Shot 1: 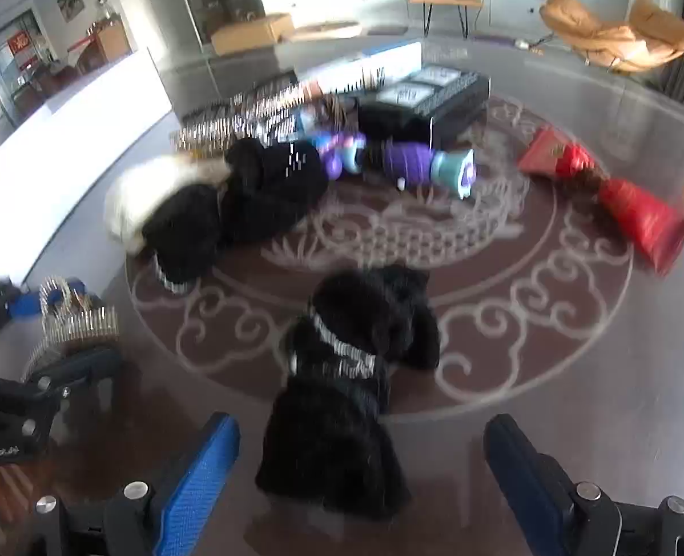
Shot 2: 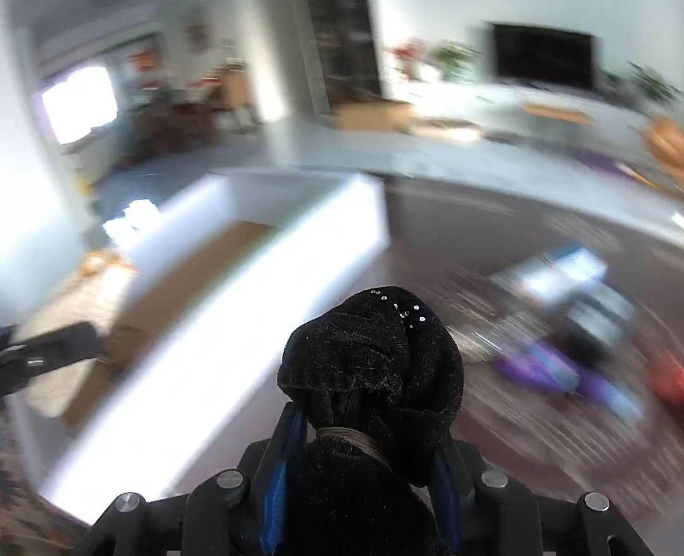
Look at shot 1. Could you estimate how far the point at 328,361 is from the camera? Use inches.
4.3
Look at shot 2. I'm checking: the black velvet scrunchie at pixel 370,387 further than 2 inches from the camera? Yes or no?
yes
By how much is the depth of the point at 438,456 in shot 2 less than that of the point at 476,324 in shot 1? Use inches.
1.6
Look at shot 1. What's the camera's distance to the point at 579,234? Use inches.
5.8
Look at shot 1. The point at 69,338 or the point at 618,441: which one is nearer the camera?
point at 618,441
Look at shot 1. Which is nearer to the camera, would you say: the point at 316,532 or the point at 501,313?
point at 316,532
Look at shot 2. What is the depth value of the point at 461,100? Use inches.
97.1
